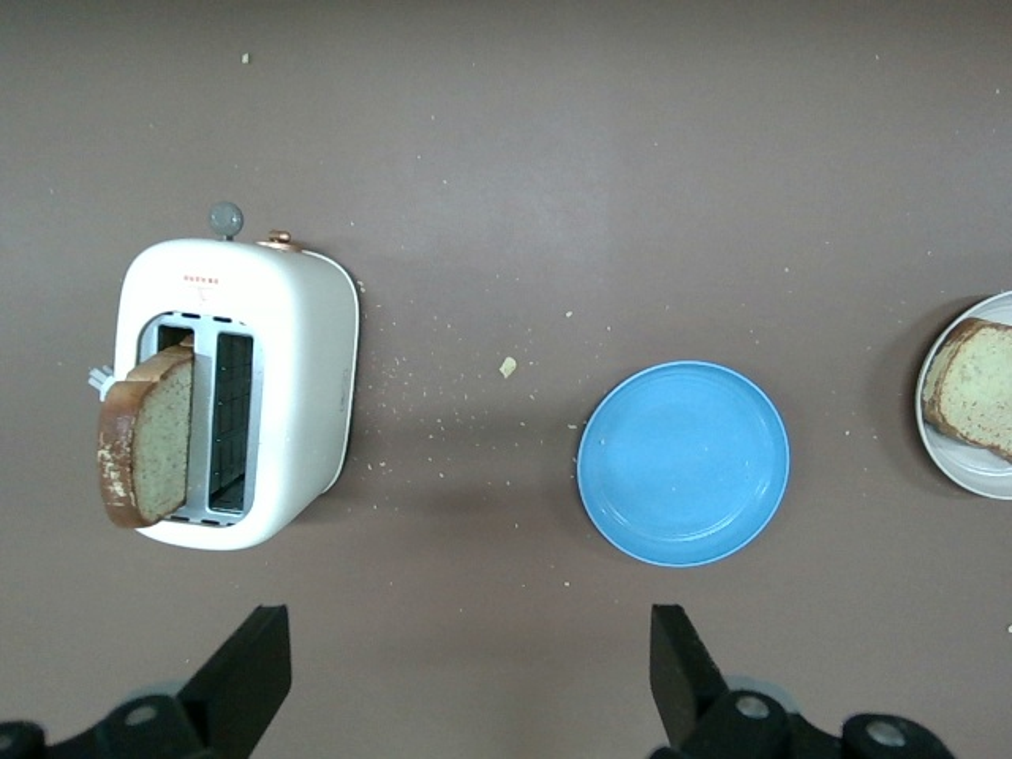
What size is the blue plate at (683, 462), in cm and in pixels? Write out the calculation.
Real size: about 19.6 cm
Opposite edges: (577, 464), (788, 464)
Apparent size = 788 - 577 = 211 px
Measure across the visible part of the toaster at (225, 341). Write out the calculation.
Real size: about 24.1 cm
Opposite edges: (207, 547), (238, 209)
Apparent size = sqrt((238 - 207)^2 + (547 - 209)^2) = 339 px
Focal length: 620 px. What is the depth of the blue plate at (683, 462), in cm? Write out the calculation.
Depth = focal length * real size / apparent size = 620 * 19.6 / 211 = 57.6 cm
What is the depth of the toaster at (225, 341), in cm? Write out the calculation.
Depth = focal length * real size / apparent size = 620 * 24.1 / 339 = 44.1 cm
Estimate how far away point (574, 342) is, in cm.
57.6
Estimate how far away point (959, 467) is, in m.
0.58
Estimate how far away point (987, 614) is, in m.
0.61
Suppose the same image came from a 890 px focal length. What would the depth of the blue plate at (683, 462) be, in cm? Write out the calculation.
Depth = focal length * real size / apparent size = 890 * 19.6 / 211 = 82.7 cm
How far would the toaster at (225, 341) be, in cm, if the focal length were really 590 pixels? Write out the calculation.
Depth = focal length * real size / apparent size = 590 * 24.1 / 339 = 41.9 cm
